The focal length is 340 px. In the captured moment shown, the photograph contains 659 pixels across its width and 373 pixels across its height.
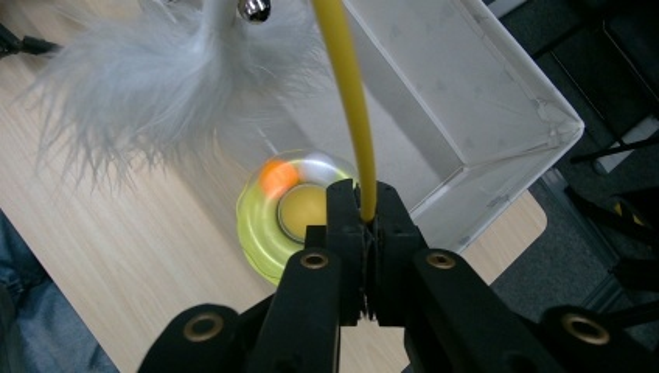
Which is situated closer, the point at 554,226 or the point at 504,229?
the point at 504,229

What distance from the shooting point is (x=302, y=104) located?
0.490 meters

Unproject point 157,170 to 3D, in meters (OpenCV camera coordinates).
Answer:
(-0.225, -0.021, 0.442)

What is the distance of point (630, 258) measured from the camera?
4.222ft

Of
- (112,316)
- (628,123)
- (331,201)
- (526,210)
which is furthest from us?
(628,123)

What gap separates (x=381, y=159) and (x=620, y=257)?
1359 millimetres

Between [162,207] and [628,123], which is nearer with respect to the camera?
[162,207]

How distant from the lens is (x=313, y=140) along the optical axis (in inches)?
19.07

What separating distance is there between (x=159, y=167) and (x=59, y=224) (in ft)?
0.435

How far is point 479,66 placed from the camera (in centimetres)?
40.5

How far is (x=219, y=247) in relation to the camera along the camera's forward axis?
44.0cm

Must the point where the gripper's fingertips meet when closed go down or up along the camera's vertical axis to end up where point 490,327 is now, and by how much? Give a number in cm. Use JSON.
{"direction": "down", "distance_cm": 1.7}

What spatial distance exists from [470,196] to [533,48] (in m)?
1.304

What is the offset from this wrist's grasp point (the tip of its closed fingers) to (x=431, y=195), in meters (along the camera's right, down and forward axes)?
(0.143, 0.007, 0.390)

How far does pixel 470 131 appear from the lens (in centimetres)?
47.7

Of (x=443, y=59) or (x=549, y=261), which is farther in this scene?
(x=549, y=261)

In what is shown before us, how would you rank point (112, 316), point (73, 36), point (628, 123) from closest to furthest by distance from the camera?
point (112, 316), point (73, 36), point (628, 123)

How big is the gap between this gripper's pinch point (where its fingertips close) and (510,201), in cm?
25.0

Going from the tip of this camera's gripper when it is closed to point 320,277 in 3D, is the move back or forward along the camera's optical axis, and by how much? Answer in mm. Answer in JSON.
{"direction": "back", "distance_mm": 42}

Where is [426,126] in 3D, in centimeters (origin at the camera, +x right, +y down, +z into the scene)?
(15.0, -9.1, 51.9)

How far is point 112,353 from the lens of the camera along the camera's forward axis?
399 mm

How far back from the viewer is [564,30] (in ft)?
4.606

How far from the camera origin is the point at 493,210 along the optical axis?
0.311 m

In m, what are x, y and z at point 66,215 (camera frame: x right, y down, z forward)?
(-0.324, 0.036, 0.413)

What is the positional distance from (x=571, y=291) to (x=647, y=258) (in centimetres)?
36.1

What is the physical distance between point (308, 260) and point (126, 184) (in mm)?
438

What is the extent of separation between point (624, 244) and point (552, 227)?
1.037 feet
